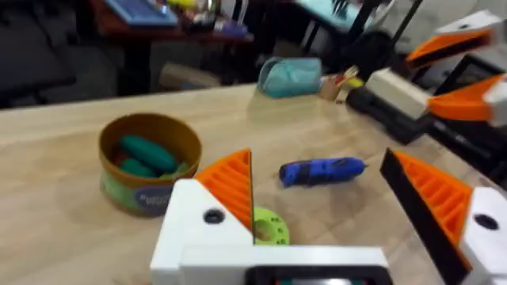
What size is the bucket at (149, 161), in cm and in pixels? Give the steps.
Real size ≈ 15.3 cm
Edge pixels: (150, 113), (150, 214)
Size in the image = 214 − 113 = 101 px
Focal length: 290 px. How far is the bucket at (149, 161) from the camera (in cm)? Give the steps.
Distance = focal length × real size / size in the image = 290 × 15.3 / 101 = 43.9 cm
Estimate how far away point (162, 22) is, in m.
1.167
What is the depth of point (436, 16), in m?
1.779
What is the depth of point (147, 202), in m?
0.387
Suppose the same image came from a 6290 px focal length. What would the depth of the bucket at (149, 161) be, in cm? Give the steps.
Distance = focal length × real size / size in the image = 6290 × 15.3 / 101 = 952.8 cm
